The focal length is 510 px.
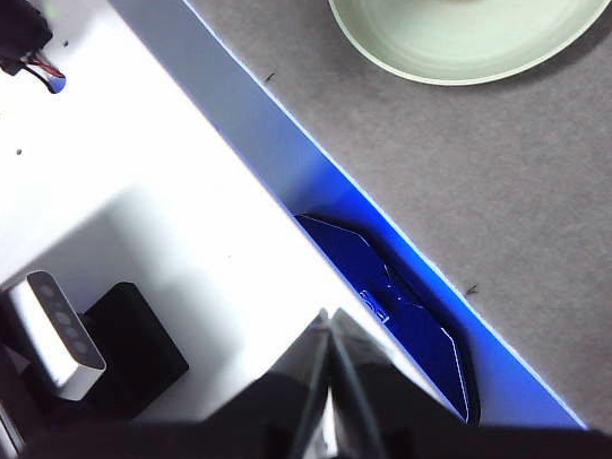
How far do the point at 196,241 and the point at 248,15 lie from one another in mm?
183

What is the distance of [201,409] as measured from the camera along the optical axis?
0.370m

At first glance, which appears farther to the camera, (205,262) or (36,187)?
(36,187)

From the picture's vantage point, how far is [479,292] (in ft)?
1.055

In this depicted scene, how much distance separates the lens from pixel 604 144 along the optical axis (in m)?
0.311

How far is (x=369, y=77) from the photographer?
0.368 metres

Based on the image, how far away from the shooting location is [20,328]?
10.83 inches

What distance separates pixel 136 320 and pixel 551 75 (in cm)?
33.5

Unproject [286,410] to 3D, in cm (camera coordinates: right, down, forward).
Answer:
(-0.3, 2.9, 8.3)

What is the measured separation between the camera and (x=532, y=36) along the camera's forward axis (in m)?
0.328

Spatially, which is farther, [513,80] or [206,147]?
[206,147]

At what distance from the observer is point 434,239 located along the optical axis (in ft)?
1.101

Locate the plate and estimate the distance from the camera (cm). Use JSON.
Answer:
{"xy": [492, 36], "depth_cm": 34.0}

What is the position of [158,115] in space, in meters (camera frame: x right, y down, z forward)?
(-0.118, -0.091, 0.416)

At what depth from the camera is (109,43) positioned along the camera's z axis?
44.4 cm

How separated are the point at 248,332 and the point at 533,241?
20.2 centimetres

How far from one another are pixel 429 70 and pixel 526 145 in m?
0.083

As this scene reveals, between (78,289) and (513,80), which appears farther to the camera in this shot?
(78,289)
